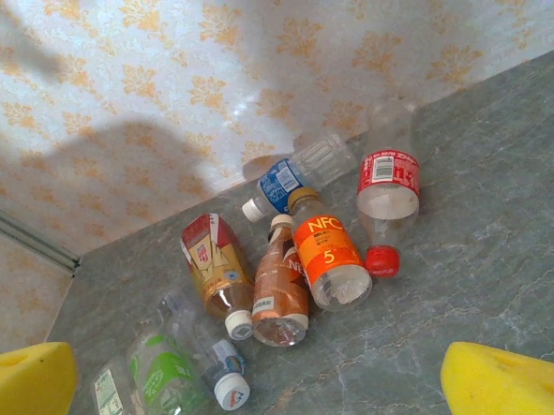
Q1. If the orange juice bottle at pixel (282, 294) tows the red cap at pixel (381, 264) behind it, which way is the pair heading in the image, right or left?
A1. left

Q2. Viewed in portrait after an anticlockwise quarter-turn, does the red cap at pixel (381, 264) lie toward the top or bottom?
A2. top

